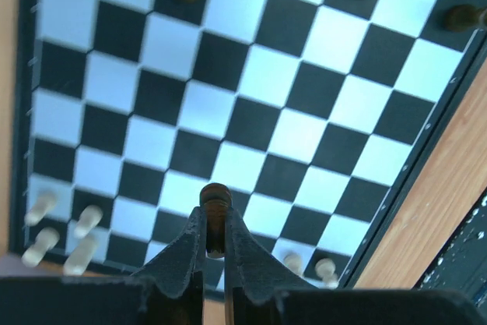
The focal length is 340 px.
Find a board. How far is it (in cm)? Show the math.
Position in the image: (140, 139)
Opposite edges: (15, 134), (438, 134)
Size in the image = 438 - 15 = 423 px
True size ≈ 32.3 cm
Depth = focal length × true size / size in the image = 340 × 32.3 / 423 = 26.0 cm
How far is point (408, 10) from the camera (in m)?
0.220
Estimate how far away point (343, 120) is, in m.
0.250
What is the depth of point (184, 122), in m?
0.252
